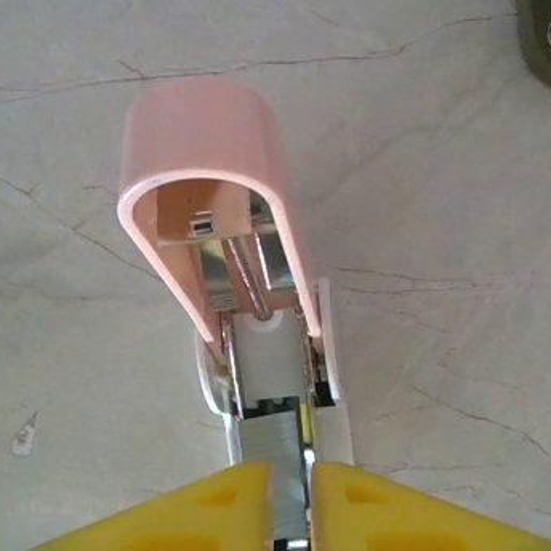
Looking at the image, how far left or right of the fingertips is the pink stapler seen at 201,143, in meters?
0.011 meters left.
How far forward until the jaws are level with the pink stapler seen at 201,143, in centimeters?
0.9 centimeters.
